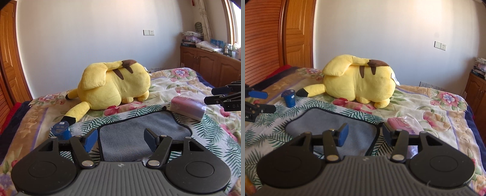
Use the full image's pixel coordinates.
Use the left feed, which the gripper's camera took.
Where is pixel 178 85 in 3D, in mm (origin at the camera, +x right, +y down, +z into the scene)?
(391, -128, 685)

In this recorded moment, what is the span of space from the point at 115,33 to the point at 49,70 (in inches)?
40.23

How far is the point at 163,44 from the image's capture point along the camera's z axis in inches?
56.12

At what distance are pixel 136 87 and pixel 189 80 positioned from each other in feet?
1.620

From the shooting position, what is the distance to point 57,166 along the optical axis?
2.03 inches

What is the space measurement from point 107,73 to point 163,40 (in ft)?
4.489

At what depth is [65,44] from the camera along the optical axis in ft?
3.813

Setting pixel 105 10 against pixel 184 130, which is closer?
pixel 184 130

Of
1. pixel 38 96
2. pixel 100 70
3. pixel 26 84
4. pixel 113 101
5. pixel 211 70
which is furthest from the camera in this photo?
pixel 38 96

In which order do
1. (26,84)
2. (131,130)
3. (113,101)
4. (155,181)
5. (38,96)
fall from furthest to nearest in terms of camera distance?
(38,96) > (26,84) > (113,101) > (131,130) > (155,181)

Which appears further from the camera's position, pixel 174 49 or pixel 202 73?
pixel 174 49

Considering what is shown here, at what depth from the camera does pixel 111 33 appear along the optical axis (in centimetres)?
124.0

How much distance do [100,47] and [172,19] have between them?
1209 mm

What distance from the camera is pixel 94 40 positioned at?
1239 millimetres

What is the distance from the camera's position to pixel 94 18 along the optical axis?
1.082 metres

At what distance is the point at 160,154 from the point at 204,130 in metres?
0.381

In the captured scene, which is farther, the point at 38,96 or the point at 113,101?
the point at 38,96

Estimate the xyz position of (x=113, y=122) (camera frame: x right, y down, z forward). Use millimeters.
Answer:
(-32, 69, 419)

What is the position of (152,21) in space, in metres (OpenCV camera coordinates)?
(0.443, -1.172, 1.226)

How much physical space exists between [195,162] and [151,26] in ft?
5.584

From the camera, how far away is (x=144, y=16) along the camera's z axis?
117.2 cm

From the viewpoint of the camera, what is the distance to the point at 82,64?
135.6cm

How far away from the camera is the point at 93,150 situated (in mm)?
317
